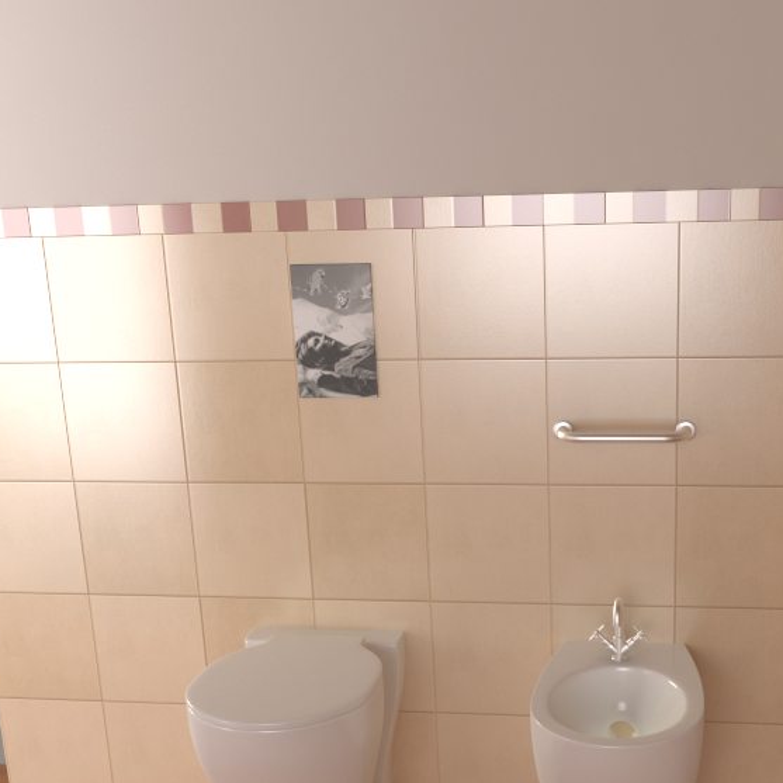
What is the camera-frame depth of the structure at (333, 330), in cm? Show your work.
Edges: (329, 264), (337, 396)
True size parallel to the image plane: about 27.7 cm
Size in the image = sqrt((337 - 329)^2 + (396 - 264)^2) = 132 px
Focal length: about 1250 px
Depth = focal length * true size / size in the image = 1250 * 27.7 / 132 = 262.3 cm
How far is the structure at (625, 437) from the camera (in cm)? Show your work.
Edges: (552, 432), (695, 432)
True size parallel to the image plane: about 29.1 cm
Size in the image = 695 - 552 = 143 px
Depth = focal length * true size / size in the image = 1250 * 29.1 / 143 = 254.4 cm
